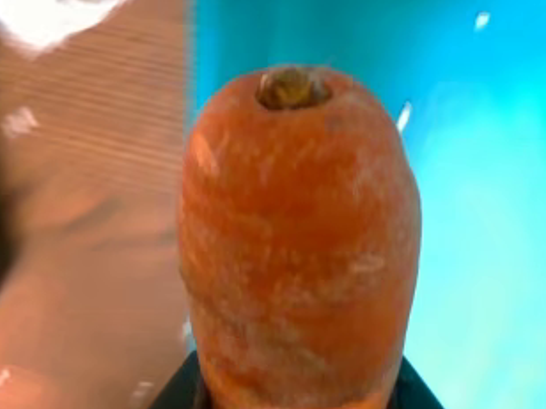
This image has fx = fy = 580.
Checking: how far is point column 499, row 250 from my camera right now?

The camera is separated from point column 499, row 250 by 15.9 cm.

What's the depth of the small orange carrot seen at column 296, row 280 in this frame?

The camera is separated from the small orange carrot seen at column 296, row 280 by 6.4 cm.

Please tell me the depth of point column 504, row 103 as seen from the camera.

From the viewpoint of this photo, point column 504, row 103 is 13.3 cm away.

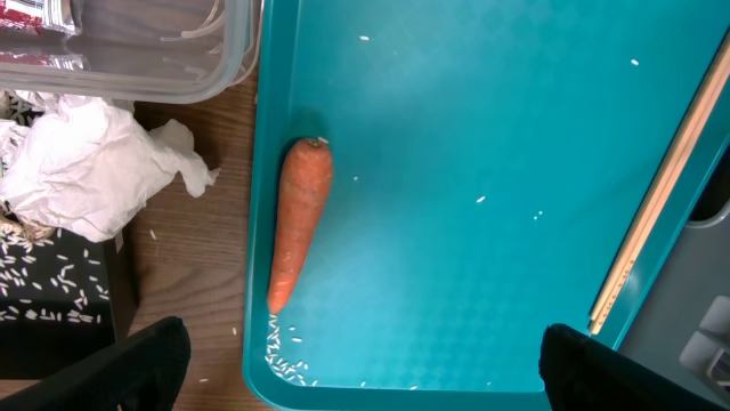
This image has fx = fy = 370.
Checking: how far is the crumpled napkin seen at column 79, row 171 from my camera right now?

The camera is separated from the crumpled napkin seen at column 79, row 171 by 16.4 cm.

What's the depth of the orange carrot seen at column 299, row 217 in this frame?

The camera is separated from the orange carrot seen at column 299, row 217 by 22.1 cm.

Please tell me the depth of point column 94, row 42 as seen from the camera.

From the viewpoint of this photo, point column 94, row 42 is 19.2 cm away.

